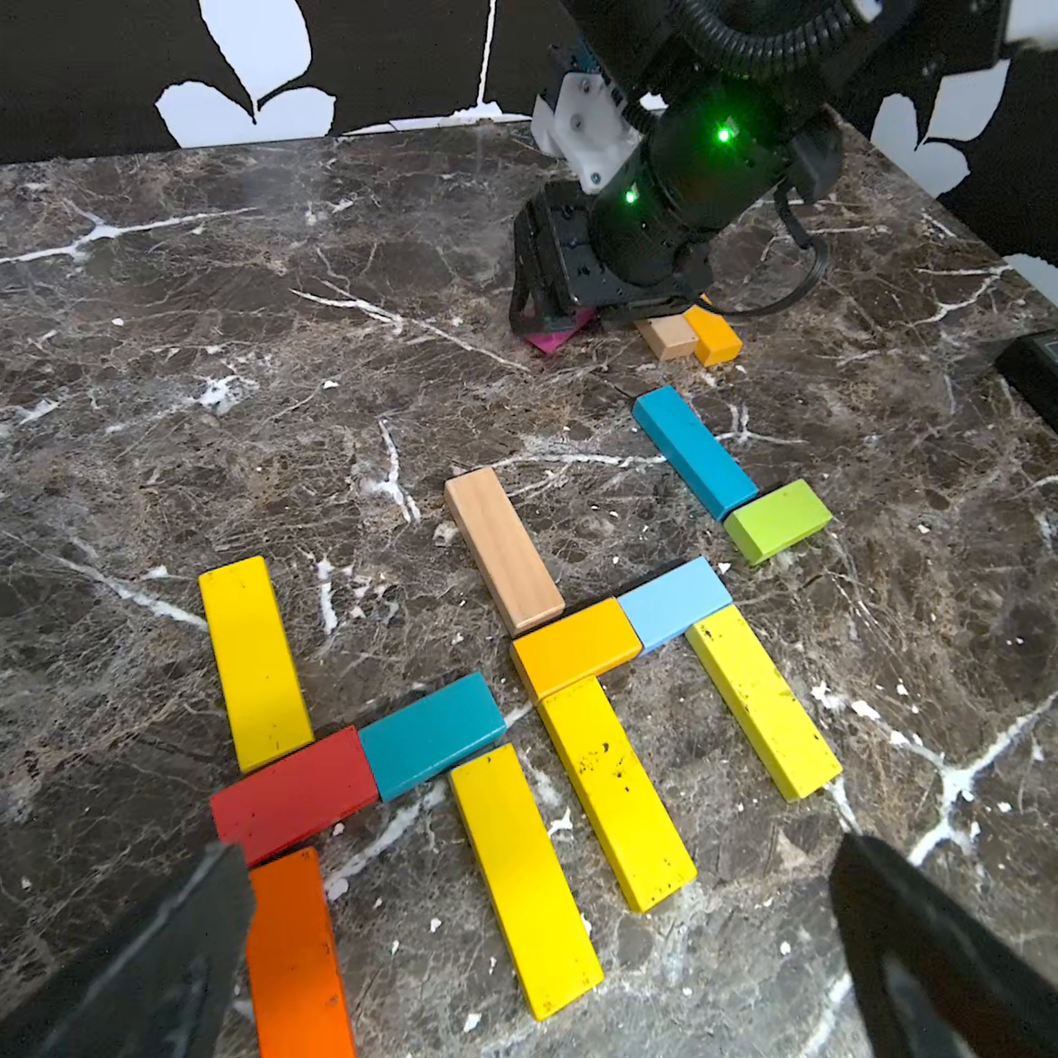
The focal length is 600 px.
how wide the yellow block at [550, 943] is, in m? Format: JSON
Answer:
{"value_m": 0.029}
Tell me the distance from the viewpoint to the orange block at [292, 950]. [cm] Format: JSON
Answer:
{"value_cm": 22.1}
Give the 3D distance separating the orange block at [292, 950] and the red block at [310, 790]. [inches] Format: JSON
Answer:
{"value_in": 2.0}
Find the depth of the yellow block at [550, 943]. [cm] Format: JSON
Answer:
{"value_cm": 23.4}
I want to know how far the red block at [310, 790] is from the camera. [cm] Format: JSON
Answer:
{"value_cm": 24.6}
